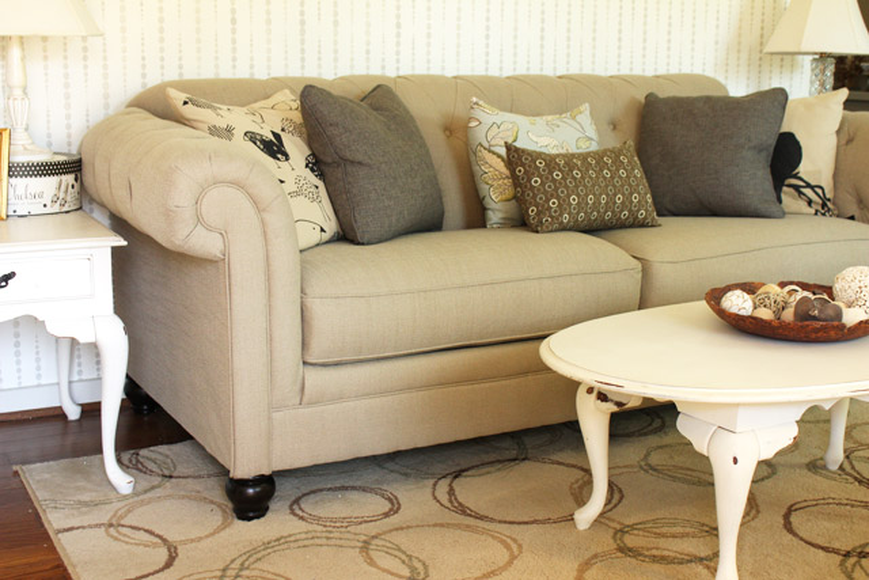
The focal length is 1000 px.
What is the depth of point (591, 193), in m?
2.60
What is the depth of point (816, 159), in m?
3.11
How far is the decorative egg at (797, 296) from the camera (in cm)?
189.8
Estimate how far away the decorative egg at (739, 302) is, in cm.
190.0
